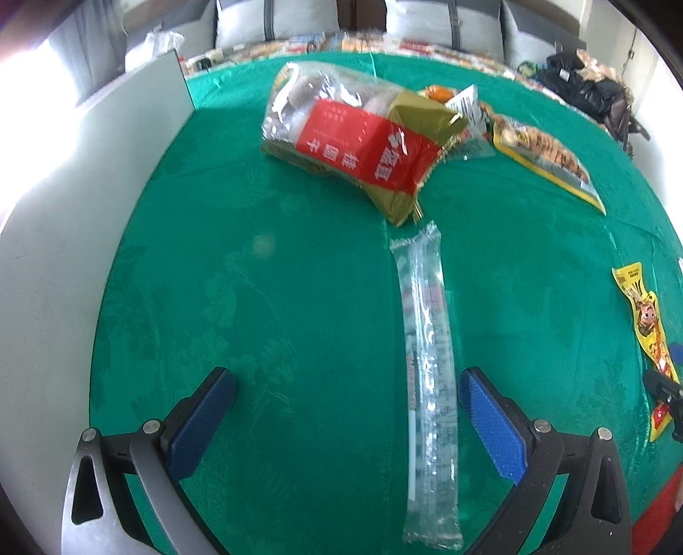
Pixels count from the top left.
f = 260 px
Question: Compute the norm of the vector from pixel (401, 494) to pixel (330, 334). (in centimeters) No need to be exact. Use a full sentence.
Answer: The distance of pixel (401, 494) from pixel (330, 334) is about 8 centimeters.

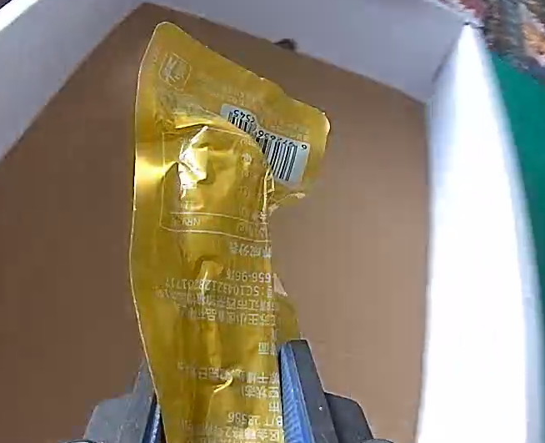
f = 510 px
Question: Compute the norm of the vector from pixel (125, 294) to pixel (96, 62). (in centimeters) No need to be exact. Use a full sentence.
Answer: The distance of pixel (125, 294) from pixel (96, 62) is about 20 centimeters.

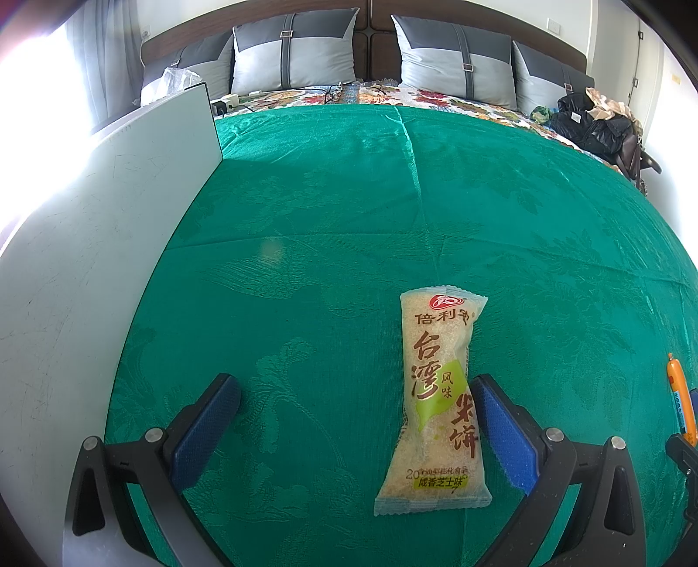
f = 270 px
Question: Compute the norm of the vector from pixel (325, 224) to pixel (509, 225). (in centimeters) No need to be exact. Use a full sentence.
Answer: The distance of pixel (325, 224) from pixel (509, 225) is about 14 centimeters.

